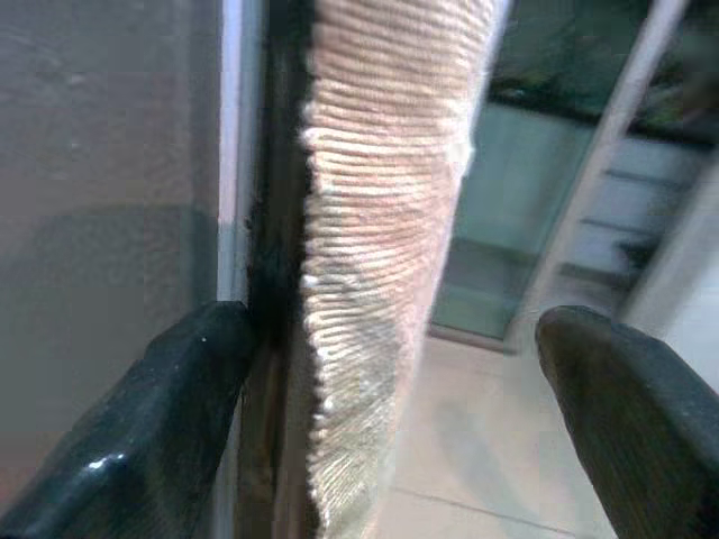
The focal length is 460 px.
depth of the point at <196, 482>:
0.072 m
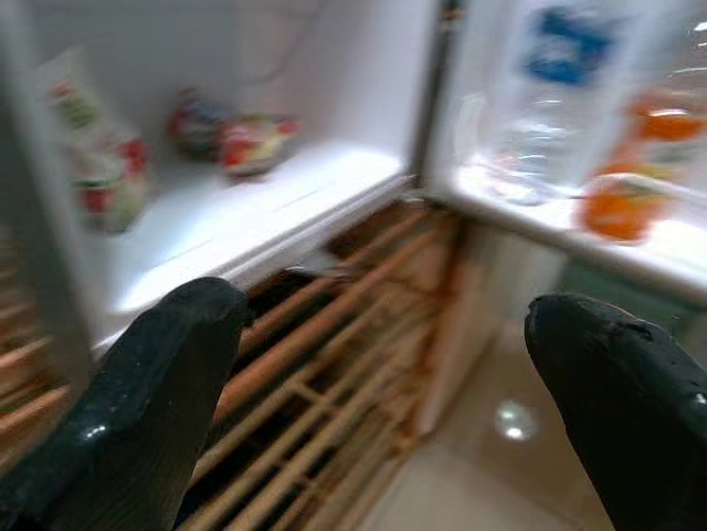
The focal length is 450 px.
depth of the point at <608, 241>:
0.414 m
